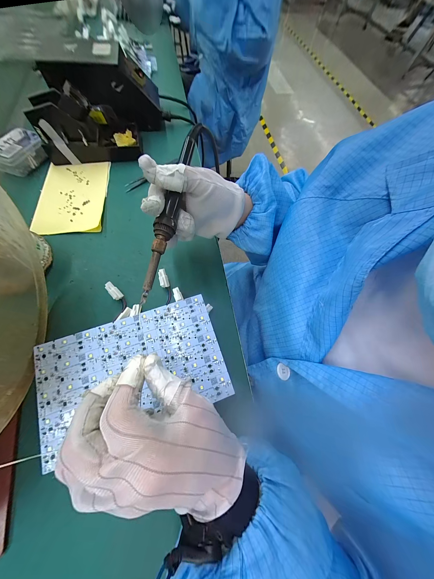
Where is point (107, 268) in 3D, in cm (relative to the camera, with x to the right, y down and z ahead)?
(-16.1, -3.1, 28.1)

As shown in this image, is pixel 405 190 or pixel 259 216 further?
pixel 259 216

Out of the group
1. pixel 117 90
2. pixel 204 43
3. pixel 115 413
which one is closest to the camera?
pixel 115 413

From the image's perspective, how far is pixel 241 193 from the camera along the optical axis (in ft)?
0.715

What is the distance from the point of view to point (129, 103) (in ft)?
1.226

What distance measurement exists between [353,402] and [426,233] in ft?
0.432

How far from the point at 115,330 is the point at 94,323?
44 mm

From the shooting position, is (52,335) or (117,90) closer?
(52,335)

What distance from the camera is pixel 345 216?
0.628ft

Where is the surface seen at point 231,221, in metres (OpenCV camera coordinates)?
(0.018, -0.085, 0.238)

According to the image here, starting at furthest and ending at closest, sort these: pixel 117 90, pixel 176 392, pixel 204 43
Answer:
pixel 204 43 → pixel 117 90 → pixel 176 392

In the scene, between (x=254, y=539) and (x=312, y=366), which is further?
(x=312, y=366)

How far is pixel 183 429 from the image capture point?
127 millimetres

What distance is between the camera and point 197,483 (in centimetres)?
12.1

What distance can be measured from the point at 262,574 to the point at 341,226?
0.264 metres

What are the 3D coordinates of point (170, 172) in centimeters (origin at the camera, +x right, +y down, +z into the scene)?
(-4.3, -10.9, 17.6)

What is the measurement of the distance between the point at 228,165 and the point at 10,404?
1619 millimetres

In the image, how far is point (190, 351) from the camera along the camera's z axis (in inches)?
8.79

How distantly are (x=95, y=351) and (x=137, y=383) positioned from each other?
4.45 inches

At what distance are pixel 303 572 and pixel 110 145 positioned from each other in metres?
0.599

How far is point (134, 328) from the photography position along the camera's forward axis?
22.6cm

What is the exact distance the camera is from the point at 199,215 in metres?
0.221

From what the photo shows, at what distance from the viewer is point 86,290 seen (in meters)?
0.265
